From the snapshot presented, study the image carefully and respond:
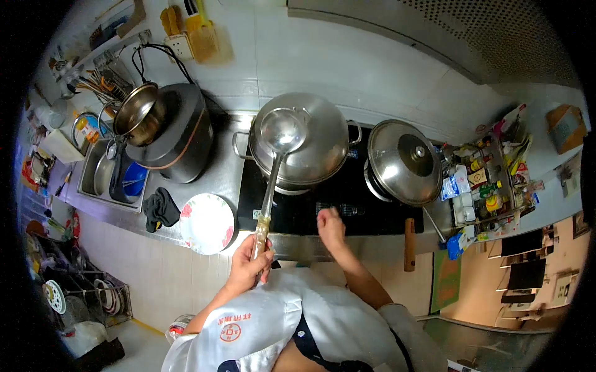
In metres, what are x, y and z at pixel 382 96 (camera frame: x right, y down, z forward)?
(0.307, -0.335, 0.662)

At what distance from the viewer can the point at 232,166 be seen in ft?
2.193

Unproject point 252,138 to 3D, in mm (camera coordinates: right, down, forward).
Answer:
(-134, -105, 463)

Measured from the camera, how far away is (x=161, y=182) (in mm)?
593

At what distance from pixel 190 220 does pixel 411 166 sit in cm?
75.0

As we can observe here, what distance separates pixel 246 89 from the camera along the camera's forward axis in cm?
60.3

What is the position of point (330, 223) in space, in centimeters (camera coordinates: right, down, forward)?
(6.8, 11.9, 51.1)

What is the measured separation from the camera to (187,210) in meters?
0.566

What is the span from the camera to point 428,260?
129.4 centimetres

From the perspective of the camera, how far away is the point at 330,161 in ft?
1.565

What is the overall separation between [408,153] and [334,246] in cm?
36.9

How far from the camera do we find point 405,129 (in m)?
0.605

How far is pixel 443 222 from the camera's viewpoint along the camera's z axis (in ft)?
2.431

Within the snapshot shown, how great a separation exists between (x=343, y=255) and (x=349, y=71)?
64.6 centimetres

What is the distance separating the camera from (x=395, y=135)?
1.896 feet
